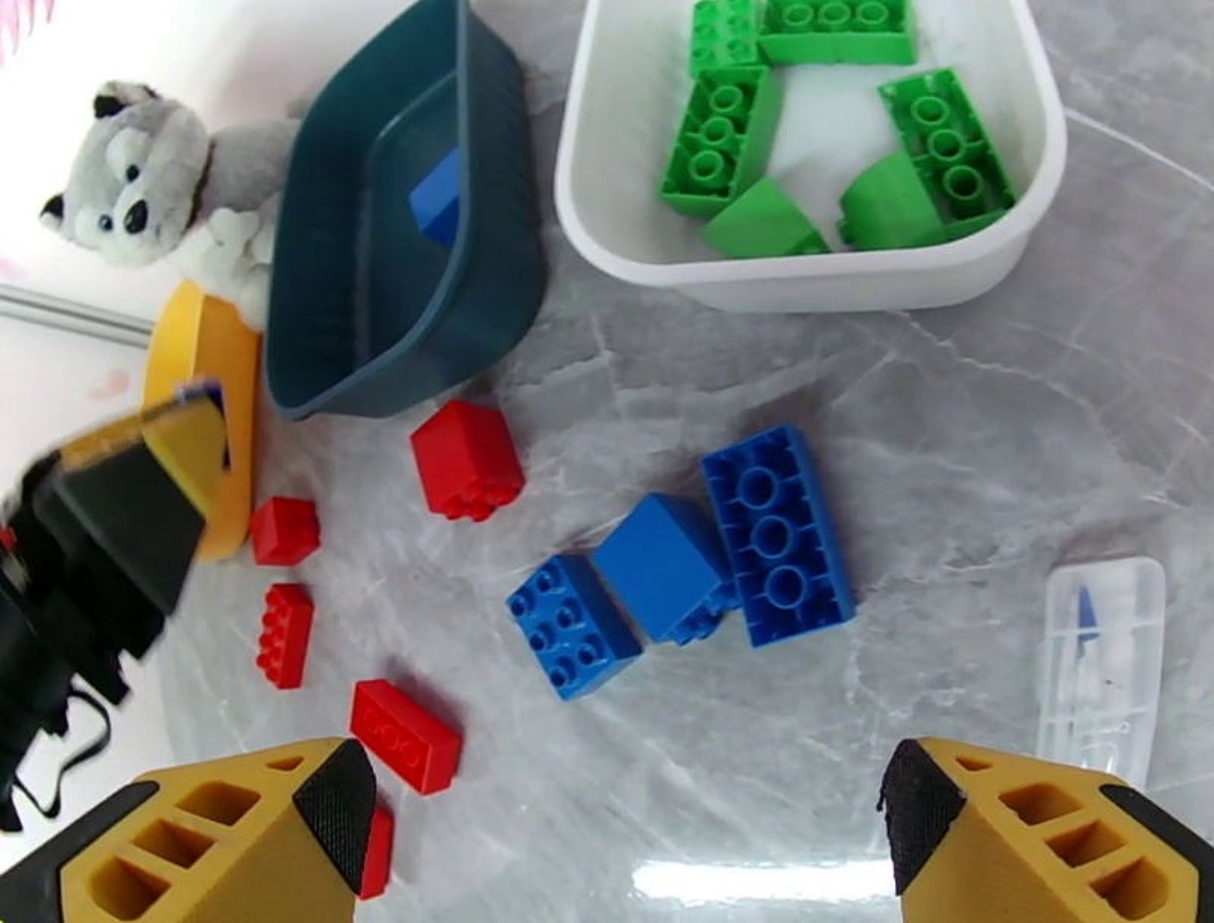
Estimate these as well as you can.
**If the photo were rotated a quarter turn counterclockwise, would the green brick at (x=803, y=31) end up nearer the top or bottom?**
Top

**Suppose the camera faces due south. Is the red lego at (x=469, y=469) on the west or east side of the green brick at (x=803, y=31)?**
East

